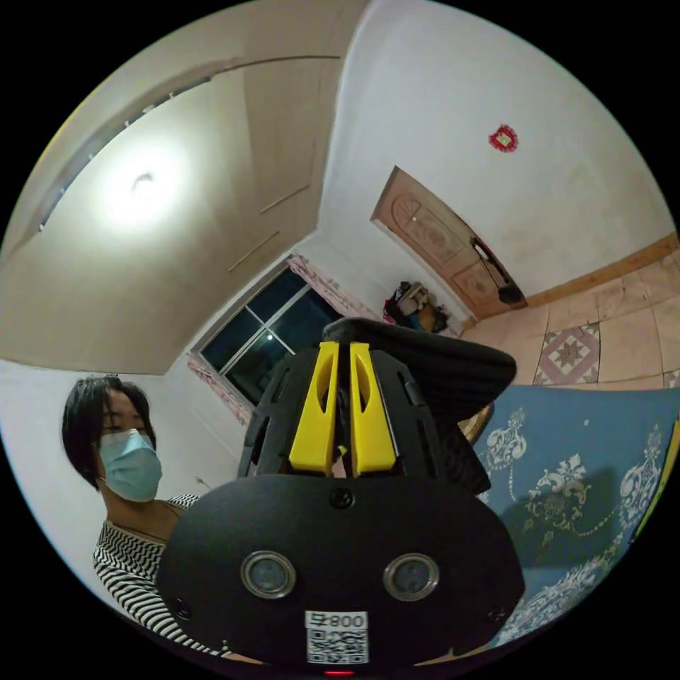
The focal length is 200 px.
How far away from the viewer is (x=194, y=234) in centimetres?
188.0

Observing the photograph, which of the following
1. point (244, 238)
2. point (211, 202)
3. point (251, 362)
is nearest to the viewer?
point (211, 202)

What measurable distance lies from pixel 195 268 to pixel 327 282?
7.863ft

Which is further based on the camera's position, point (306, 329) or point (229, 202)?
point (306, 329)

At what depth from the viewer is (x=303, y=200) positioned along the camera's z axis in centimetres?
293.1

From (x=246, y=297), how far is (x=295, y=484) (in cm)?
426.1

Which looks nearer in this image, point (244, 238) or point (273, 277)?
point (244, 238)

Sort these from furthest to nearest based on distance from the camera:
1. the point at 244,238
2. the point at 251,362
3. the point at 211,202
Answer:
the point at 251,362 > the point at 244,238 > the point at 211,202

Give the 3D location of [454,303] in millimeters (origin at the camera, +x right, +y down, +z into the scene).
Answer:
(1933, -749, 3082)

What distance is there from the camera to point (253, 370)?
379.4 cm

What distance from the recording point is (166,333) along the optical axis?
262.4 cm

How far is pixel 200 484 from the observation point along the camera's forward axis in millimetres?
2503

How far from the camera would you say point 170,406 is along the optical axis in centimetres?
303.6

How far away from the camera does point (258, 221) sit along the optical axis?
2.60 metres

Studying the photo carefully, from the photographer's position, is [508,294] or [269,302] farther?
[269,302]

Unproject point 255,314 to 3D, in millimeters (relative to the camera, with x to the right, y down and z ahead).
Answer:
(-1830, -668, 3892)

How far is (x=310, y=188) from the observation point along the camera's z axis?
2.76m

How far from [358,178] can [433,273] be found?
197.3cm

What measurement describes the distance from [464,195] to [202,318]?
15.125 feet

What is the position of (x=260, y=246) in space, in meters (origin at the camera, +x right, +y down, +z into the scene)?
(-1.459, -1.776, 3.080)

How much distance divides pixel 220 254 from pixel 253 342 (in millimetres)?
1867

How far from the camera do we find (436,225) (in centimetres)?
235.8

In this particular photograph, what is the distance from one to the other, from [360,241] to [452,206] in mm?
1888
